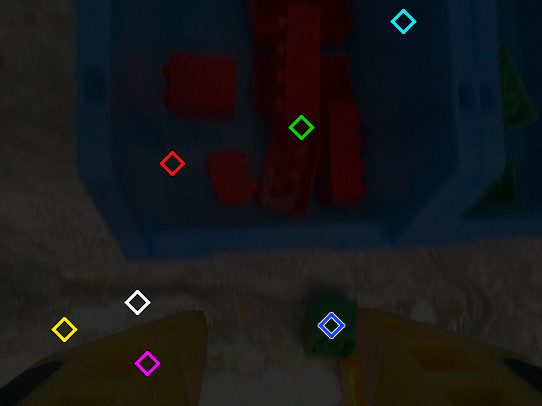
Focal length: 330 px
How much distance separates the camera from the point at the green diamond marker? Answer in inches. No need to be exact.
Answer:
8
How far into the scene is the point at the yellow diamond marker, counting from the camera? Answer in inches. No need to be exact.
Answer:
8
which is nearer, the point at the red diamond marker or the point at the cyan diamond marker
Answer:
point at the cyan diamond marker
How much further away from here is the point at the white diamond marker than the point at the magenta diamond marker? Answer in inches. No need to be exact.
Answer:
6
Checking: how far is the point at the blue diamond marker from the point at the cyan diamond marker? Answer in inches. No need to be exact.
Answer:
7
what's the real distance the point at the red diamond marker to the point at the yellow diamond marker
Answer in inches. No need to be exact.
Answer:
5
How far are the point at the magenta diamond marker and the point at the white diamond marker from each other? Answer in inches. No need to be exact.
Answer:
7
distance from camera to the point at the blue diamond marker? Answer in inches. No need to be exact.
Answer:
8
